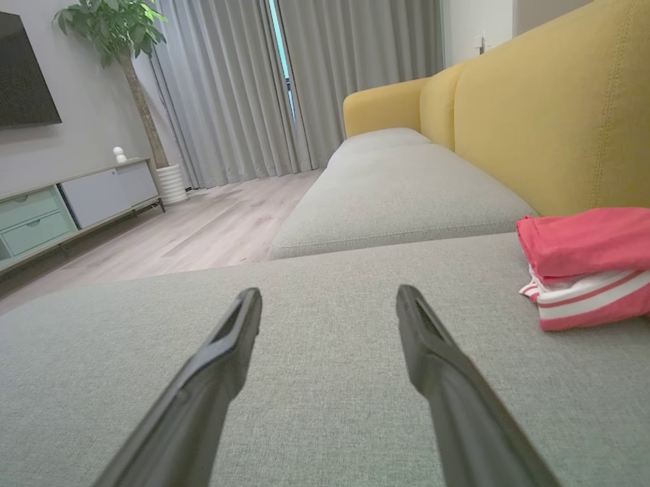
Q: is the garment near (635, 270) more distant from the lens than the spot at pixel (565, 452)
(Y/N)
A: Y.
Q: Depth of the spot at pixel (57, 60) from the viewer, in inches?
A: 102.0 inches.
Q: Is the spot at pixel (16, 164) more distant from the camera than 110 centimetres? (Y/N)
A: Y.
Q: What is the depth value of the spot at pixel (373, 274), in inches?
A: 15.0 inches.
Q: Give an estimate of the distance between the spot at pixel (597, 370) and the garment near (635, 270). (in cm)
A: 8.5 centimetres.
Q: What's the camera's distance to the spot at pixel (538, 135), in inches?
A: 26.4 inches.
